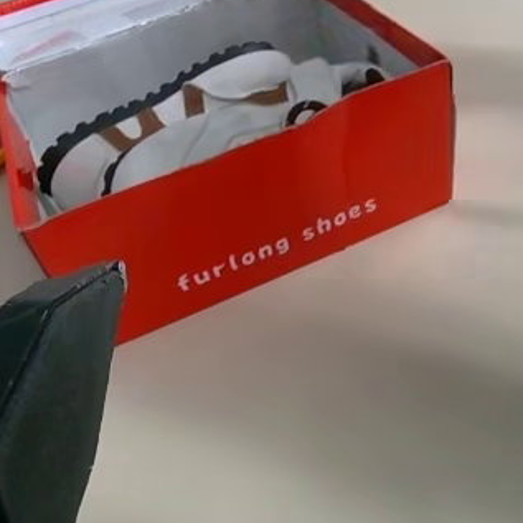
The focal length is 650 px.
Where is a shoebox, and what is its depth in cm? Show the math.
Position in the image: (152, 160)
Edges: (8, 189), (437, 51)
Span in the image = √((437 - 8)² + (189 - 51)²) = 451 px
True span ≈ 20.0 cm
Depth = focal length × true span / span in the image = 650 × 20.0 / 451 = 28.8 cm
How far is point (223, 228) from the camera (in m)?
0.29
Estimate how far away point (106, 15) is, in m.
0.43
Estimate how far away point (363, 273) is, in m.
0.31
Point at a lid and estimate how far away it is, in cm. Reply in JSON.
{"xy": [23, 30], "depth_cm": 43.6}
